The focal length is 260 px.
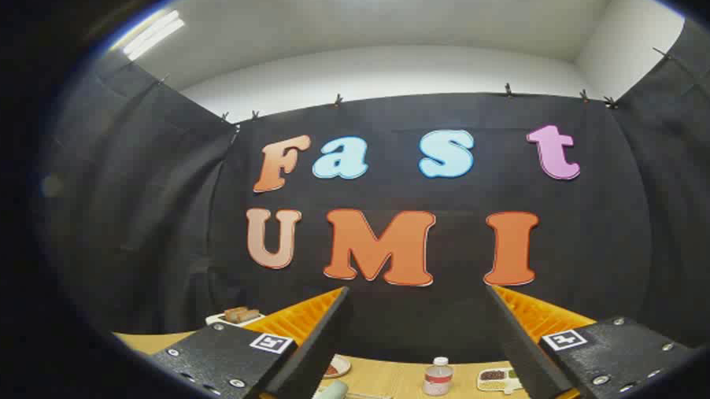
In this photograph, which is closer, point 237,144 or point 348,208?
point 348,208

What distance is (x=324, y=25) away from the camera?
145.1 centimetres

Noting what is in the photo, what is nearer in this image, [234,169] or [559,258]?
[559,258]

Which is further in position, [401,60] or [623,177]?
[401,60]

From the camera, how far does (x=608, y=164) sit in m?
0.575

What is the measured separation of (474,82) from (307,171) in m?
1.215

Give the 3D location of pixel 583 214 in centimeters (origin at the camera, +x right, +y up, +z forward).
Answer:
(72.4, -5.6, 58.8)

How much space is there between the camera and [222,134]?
1.186 metres

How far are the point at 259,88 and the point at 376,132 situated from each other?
1.329 metres

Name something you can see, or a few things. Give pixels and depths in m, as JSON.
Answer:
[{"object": "table", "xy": [404, 392], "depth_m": 0.497}, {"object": "small bottle", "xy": [438, 377], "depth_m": 0.455}]

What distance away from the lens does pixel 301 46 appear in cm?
165.6

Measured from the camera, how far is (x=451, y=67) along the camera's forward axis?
4.634ft

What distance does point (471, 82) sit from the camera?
1.348 meters

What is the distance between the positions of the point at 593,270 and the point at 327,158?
1.061m

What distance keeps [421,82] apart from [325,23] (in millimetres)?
895

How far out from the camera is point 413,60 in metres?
1.488

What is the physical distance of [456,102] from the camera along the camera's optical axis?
0.858m

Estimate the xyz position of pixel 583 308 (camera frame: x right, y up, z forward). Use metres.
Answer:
(0.700, -0.416, 0.504)
